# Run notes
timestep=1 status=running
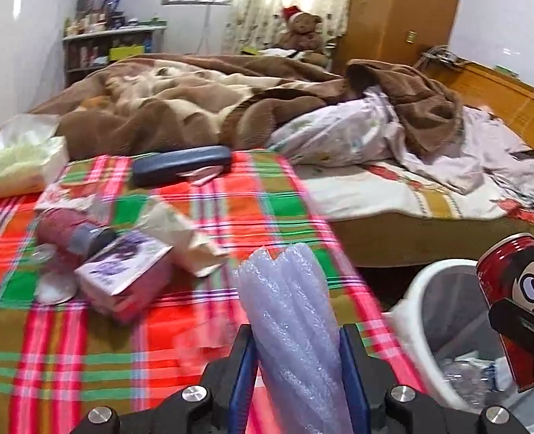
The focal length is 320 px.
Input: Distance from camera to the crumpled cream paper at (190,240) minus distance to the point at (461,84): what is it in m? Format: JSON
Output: {"result_m": -1.34}
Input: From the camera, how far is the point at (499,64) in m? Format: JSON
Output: {"result_m": 1.36}
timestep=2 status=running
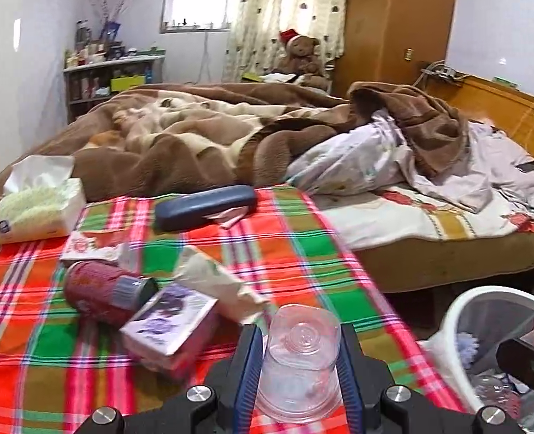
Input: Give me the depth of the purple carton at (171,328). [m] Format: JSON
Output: {"result_m": 0.22}
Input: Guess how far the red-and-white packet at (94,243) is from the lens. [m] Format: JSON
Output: {"result_m": 0.31}
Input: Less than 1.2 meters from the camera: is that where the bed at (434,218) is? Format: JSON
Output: {"result": true}
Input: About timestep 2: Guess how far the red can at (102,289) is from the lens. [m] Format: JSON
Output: {"result_m": 0.24}
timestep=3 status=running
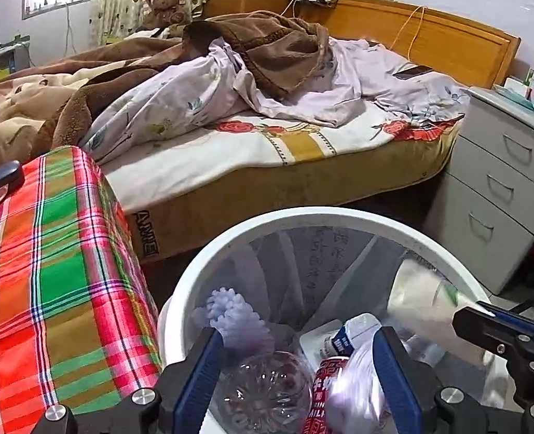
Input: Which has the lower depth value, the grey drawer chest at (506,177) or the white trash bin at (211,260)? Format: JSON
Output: {"result": "white trash bin"}
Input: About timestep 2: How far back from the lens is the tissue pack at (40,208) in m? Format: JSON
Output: {"result_m": 0.35}
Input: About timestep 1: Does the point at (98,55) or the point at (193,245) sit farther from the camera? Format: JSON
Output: {"result": "point at (98,55)"}
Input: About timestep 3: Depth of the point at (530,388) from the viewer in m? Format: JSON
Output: {"result_m": 0.08}
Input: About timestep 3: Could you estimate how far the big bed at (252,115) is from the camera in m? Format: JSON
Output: {"result_m": 0.82}
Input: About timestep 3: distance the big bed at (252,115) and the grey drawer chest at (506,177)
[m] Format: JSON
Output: {"result_m": 0.75}
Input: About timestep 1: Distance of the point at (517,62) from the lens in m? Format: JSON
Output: {"result_m": 1.22}
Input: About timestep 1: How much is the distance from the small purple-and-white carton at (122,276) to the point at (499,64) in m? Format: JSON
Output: {"result_m": 2.08}
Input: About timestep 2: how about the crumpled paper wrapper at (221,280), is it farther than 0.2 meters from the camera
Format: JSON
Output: {"result": true}
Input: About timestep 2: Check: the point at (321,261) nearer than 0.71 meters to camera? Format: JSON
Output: {"result": true}
